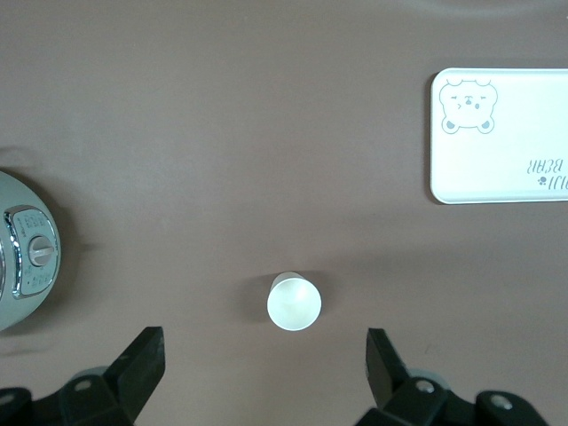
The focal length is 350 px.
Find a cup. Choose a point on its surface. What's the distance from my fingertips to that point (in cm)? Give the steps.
Where the fingertips would meet: pixel (265, 346), depth ≈ 16.4 cm
Cup: pixel (295, 299), depth ≈ 48.3 cm
Ahead = object depth − fingertip depth = 48.3 − 16.4 = 31.9 cm
Right of the fingertips ≈ 2.2 cm
Down from the fingertips ≈ 5.4 cm
Total distance = √(ahead² + right² + down²) = √(31.9² + 2.2² + 5.4²) = 32.4 cm
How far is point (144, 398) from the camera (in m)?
0.129
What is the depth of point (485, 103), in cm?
57.3
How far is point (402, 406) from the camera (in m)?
0.095
